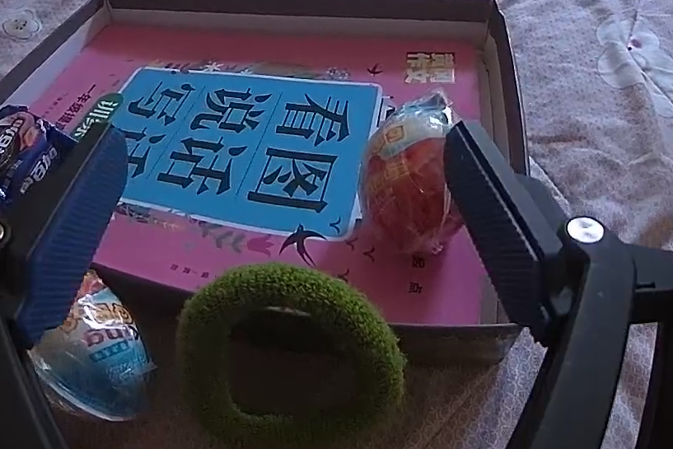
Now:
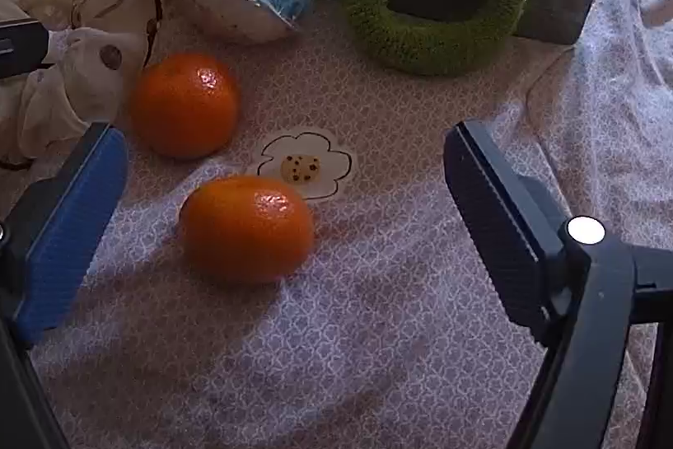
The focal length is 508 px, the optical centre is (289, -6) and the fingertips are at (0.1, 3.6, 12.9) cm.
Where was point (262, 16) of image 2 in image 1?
[89, 417]
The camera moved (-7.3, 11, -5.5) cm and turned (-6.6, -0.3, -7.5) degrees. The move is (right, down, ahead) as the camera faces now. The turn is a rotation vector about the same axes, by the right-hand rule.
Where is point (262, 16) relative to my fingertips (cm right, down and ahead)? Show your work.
In image 1: (89, 417)
Lens distortion: too large to triangulate
Depth ≈ 18.6 cm
Right of the camera = (x − centre x) × depth / focal length = (262 − 289) × 18.6 / 508 = -1.0 cm
Down from the camera = (y − centre y) × depth / focal length = (16 − (-6)) × 18.6 / 508 = 0.8 cm
From the fingertips = (right, down, depth) − fingertips = (-1.0, 0.8, 18.6) − (0.1, 3.6, 12.9) = (-1.1, -2.8, 5.7) cm
Is that point where the fingertips would close? no
